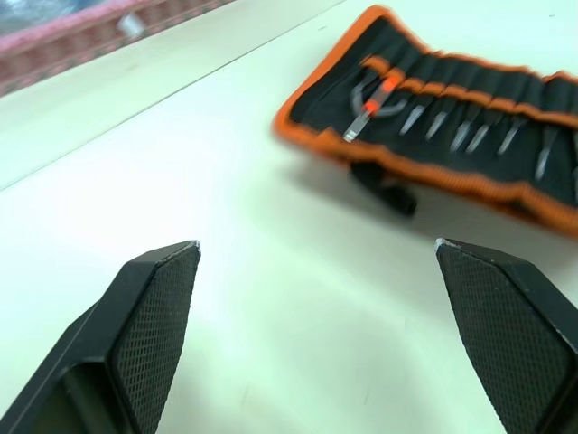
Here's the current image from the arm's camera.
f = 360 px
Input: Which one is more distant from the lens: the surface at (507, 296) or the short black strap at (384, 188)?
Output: The more distant is the short black strap at (384, 188).
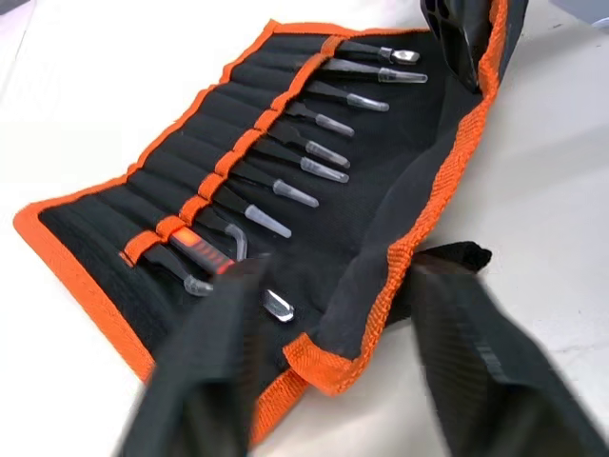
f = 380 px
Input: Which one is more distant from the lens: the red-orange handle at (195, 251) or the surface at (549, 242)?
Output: The more distant is the red-orange handle at (195, 251).
